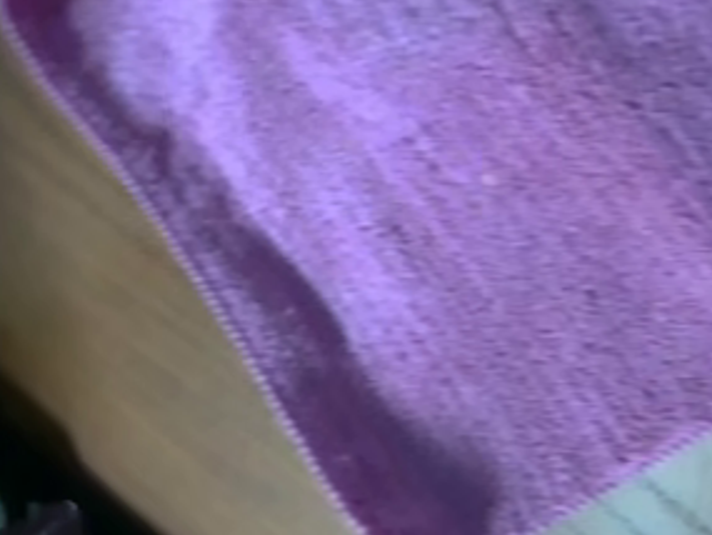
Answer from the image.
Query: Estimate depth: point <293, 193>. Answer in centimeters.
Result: 22.3
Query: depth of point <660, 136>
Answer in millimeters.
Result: 154
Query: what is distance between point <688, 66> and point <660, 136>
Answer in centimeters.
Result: 1.4
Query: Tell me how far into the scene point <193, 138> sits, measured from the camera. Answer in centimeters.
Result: 24.3
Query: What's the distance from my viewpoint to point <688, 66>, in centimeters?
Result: 14.7
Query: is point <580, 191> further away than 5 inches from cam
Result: Yes
